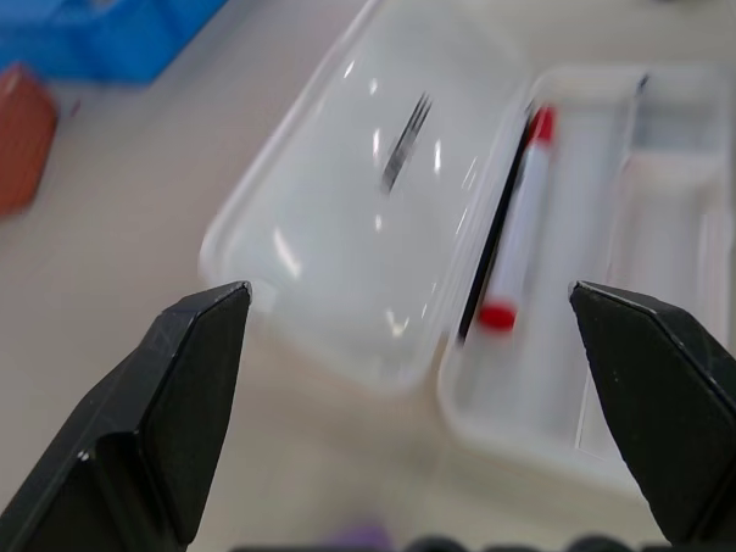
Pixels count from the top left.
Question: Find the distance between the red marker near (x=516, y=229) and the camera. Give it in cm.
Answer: 20.5 cm

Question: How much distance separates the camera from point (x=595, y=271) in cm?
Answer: 19.2 cm

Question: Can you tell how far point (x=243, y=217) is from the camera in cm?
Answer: 14.9 cm

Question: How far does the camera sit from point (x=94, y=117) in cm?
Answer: 35.2 cm

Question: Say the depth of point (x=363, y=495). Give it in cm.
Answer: 16.4 cm

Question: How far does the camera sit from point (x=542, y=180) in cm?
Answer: 22.1 cm

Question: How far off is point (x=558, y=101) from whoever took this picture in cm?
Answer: 24.8 cm

